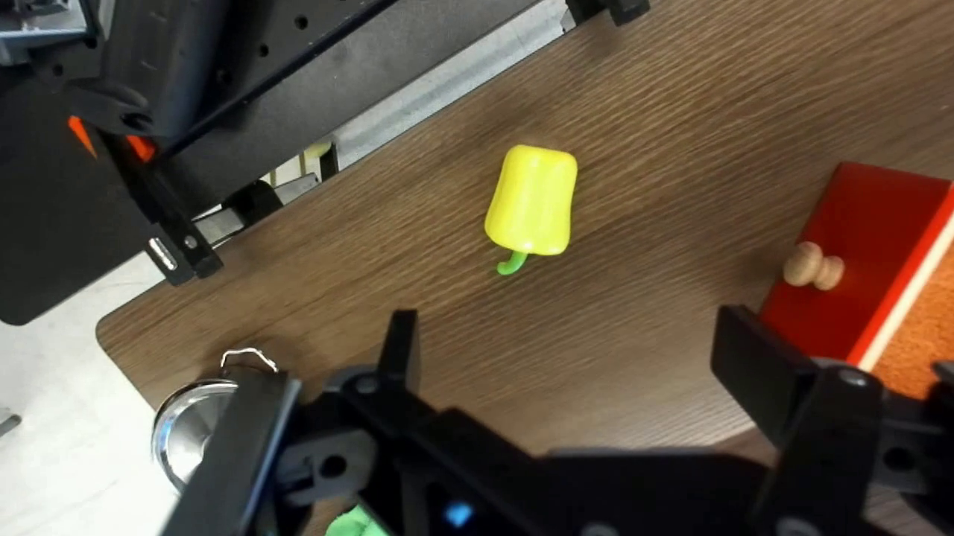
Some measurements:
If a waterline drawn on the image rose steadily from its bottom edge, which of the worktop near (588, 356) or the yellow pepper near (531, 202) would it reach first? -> the worktop
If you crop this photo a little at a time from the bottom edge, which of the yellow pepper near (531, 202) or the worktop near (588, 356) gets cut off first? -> the worktop
